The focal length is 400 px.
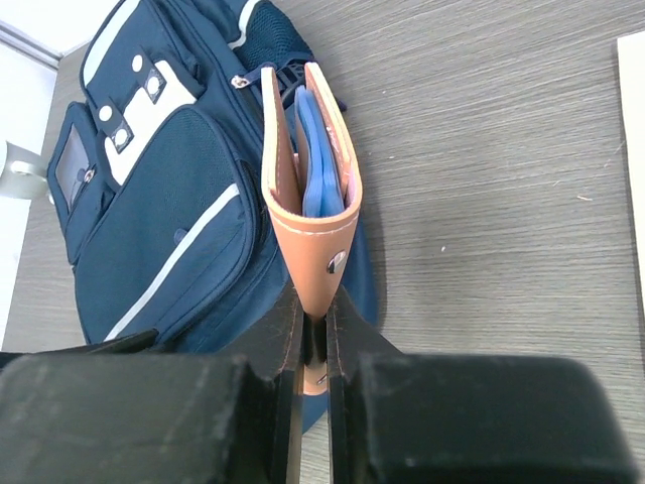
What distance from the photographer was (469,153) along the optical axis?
0.970ft

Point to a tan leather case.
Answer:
[307, 171]

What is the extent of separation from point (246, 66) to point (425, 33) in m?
0.16

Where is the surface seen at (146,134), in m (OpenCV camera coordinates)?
(-0.153, -0.092, 0.338)

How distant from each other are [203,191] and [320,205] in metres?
0.20

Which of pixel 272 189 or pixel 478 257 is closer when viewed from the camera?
pixel 272 189

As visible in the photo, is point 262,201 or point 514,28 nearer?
point 262,201

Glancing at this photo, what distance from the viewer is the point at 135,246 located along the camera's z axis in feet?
1.06

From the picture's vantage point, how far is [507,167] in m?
0.28

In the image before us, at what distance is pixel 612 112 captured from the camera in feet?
0.82

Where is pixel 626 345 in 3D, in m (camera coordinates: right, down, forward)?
(0.175, 0.060, 0.226)

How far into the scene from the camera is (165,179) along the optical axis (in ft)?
1.00

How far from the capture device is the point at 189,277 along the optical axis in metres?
0.28

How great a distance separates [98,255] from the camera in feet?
1.17

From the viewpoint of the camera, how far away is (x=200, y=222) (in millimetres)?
274

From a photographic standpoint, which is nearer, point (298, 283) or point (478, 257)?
point (298, 283)

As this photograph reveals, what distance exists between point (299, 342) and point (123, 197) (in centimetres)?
30.6

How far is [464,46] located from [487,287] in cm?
19.2
